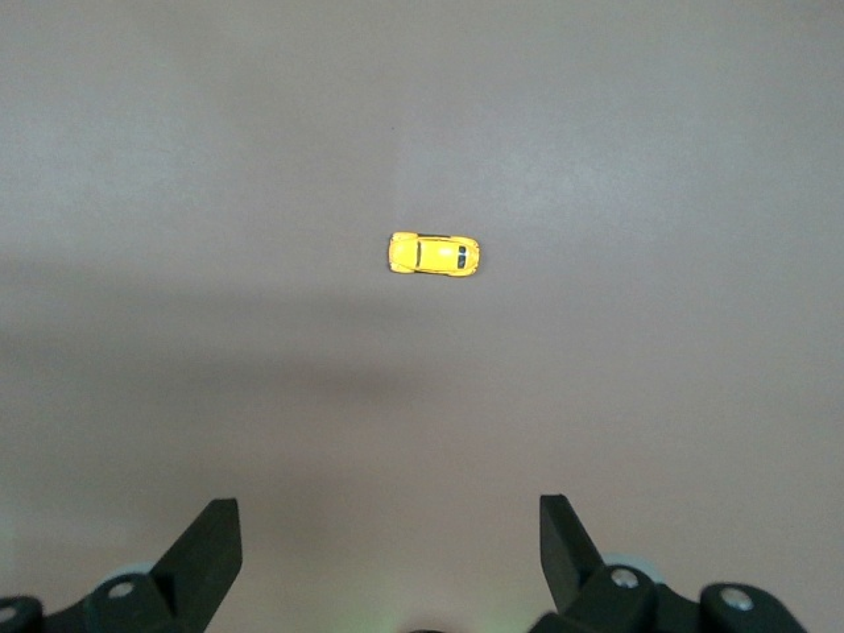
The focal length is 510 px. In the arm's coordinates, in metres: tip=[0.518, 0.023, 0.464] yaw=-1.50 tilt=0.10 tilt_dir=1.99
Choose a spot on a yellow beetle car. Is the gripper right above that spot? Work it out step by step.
Yellow beetle car: at (452, 256)
Spot straight below the gripper: (449, 310)
Error right in the image ≈ 0.006 m
Error up in the image ≈ 0.066 m
Image right, in the arm's axes = (cos(yaw), sin(yaw)) = (cos(-1.50), sin(-1.50)) = (0.071, -0.997)
Image up, in the arm's axes = (-sin(yaw), cos(yaw)) = (0.997, 0.071)
Move = error right · image right + error up · image up = 0.006 · (0.071, -0.997) + 0.066 · (0.997, 0.071) = (0.066, -0.001) m
Goal = tip + move = (0.518, 0.023) + (0.066, -0.001) = (0.584, 0.022) m
Distance to move = √(0.066² + (-0.001)²) = 0.066 m
Lined up (within 0.02 m)? 0.066 ≥ 0.02, so no
